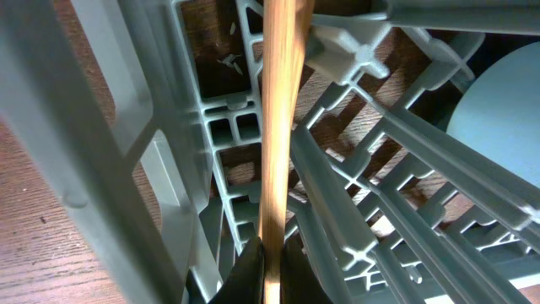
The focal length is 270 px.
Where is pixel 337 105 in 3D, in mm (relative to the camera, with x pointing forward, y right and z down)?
(156, 40, -26)

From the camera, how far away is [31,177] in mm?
157

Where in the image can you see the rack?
[110,127]

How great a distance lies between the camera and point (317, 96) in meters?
0.15

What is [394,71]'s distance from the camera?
0.15 m

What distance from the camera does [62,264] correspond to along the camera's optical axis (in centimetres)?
18.8

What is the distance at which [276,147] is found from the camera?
73mm

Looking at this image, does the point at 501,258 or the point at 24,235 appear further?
the point at 501,258

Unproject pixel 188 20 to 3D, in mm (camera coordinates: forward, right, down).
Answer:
(127, -37, -61)

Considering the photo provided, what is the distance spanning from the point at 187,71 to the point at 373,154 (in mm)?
120

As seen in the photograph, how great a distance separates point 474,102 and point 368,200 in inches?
3.17

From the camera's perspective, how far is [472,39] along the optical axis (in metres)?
0.13

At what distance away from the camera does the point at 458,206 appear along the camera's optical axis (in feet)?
0.67

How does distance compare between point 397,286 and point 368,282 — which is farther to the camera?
point 368,282

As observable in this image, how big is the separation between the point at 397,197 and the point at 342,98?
0.229 feet

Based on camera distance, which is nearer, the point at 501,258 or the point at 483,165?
the point at 483,165

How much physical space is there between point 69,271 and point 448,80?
271 mm

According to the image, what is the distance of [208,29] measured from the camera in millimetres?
129
